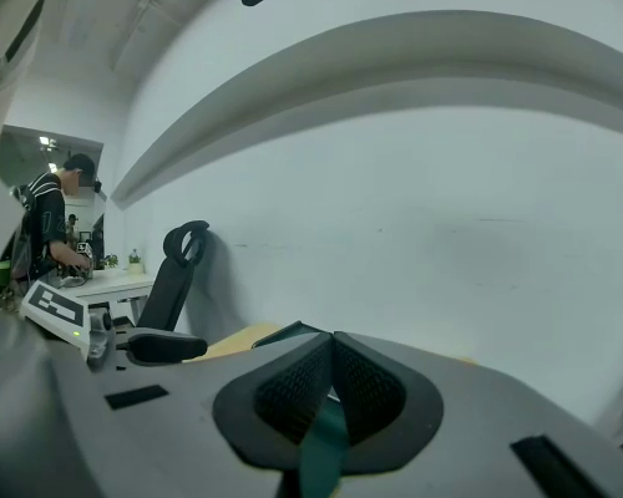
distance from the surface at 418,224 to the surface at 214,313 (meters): 0.80
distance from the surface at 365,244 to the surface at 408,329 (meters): 0.22
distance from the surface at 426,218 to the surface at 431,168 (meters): 0.11
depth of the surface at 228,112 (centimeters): 60
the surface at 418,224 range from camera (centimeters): 37
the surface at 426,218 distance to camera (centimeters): 36
